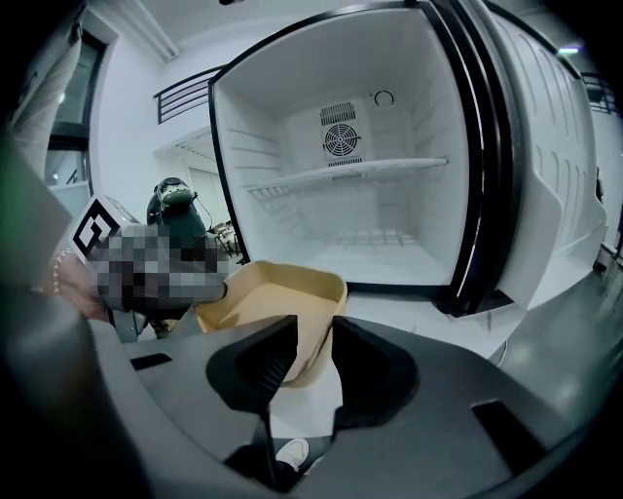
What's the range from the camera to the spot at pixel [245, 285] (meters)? 0.195 meters.
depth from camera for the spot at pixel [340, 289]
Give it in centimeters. 14.8 centimeters.
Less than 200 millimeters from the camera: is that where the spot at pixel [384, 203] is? No.
